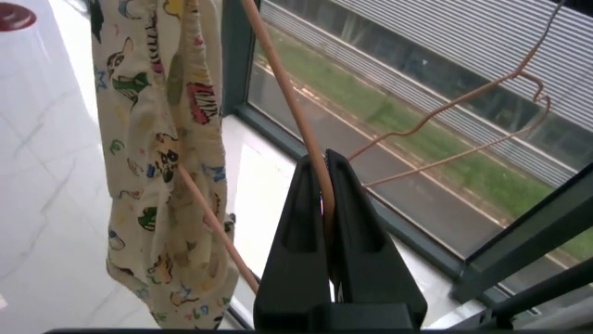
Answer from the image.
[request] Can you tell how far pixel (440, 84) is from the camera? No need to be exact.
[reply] Roughly 109cm.
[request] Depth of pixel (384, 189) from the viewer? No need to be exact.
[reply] It's about 146cm away.
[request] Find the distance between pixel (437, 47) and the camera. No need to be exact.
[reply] Somewhere near 104cm.
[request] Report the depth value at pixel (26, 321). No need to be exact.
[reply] Estimated at 90cm.
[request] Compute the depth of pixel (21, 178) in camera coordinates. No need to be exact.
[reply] Pixel (21, 178) sits about 121cm away.
